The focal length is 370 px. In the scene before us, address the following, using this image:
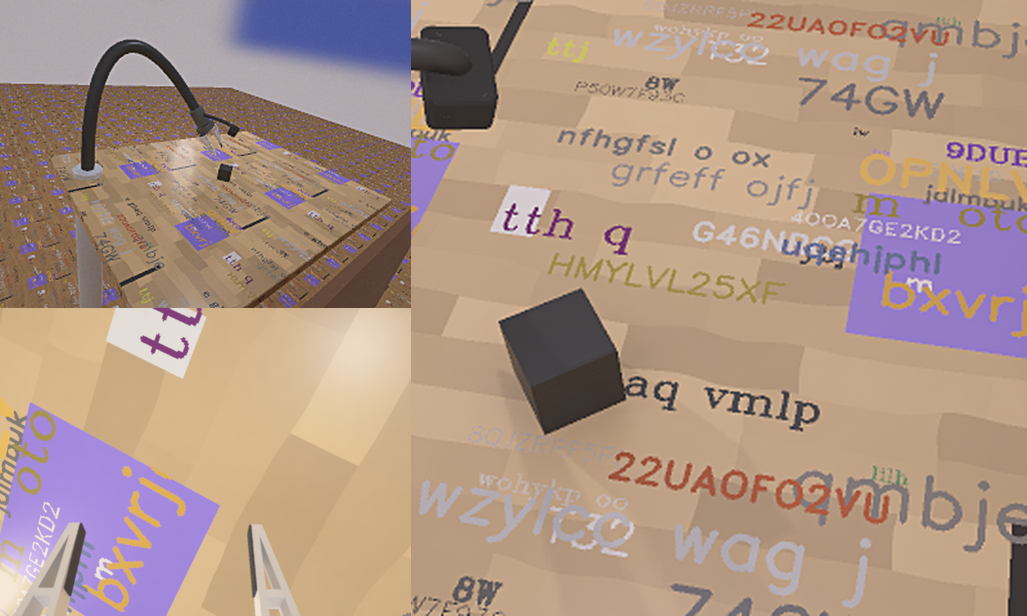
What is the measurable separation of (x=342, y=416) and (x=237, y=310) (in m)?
0.06

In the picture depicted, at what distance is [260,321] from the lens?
14.6cm

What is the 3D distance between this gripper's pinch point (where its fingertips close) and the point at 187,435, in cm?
5.4

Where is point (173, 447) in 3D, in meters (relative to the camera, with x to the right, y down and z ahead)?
(-0.015, -0.007, 0.172)

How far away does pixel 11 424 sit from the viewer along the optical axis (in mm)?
198

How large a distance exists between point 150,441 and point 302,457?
0.228 ft

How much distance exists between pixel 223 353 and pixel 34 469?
4.73 inches

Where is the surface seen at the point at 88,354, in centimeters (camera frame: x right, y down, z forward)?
(-5.4, -5.0, 17.3)

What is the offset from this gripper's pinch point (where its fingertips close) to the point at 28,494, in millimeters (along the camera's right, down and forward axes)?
(-85, -5, 80)

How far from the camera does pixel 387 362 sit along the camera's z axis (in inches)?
5.36

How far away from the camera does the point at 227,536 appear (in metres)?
0.18

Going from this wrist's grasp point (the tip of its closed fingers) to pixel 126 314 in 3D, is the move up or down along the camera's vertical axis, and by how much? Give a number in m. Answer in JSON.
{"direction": "up", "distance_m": 0.087}

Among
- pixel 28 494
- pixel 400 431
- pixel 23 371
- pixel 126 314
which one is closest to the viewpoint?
pixel 400 431

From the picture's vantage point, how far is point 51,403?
186mm

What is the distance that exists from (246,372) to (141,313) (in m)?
0.05

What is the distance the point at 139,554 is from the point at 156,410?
7.7 centimetres

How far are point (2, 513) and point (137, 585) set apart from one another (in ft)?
0.30

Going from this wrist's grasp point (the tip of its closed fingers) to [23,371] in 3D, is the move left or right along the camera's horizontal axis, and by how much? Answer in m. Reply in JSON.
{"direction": "left", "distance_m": 0.077}

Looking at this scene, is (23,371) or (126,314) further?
(23,371)

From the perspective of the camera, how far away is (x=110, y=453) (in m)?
0.18

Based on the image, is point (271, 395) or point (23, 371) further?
point (23, 371)

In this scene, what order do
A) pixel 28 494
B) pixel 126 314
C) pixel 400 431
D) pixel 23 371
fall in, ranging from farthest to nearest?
pixel 28 494 → pixel 23 371 → pixel 126 314 → pixel 400 431

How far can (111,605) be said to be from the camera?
210 millimetres

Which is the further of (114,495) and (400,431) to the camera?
(114,495)

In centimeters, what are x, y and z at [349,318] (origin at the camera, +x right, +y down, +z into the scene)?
(5.3, -5.2, 13.6)

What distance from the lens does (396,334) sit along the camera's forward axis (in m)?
0.13

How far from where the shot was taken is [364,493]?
15.1 centimetres
